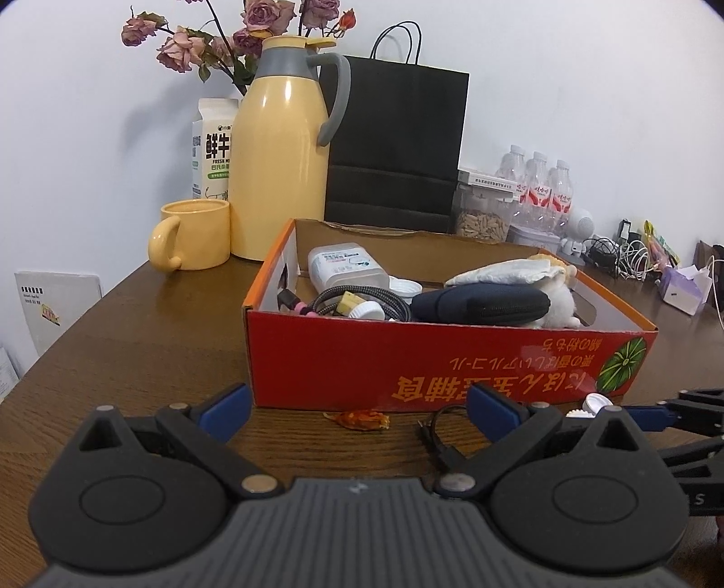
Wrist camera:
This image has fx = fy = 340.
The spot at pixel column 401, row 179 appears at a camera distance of 54.4 cm.
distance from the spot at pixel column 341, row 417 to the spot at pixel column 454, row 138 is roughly 49.7 cm
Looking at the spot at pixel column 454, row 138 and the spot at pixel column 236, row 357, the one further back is the spot at pixel column 454, row 138.
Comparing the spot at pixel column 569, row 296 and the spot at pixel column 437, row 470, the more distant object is the spot at pixel column 569, row 296.
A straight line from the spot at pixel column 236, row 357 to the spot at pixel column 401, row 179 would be 42.1 cm long.
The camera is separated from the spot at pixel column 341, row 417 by 19.7 cm.
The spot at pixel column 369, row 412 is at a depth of 19.4 cm.
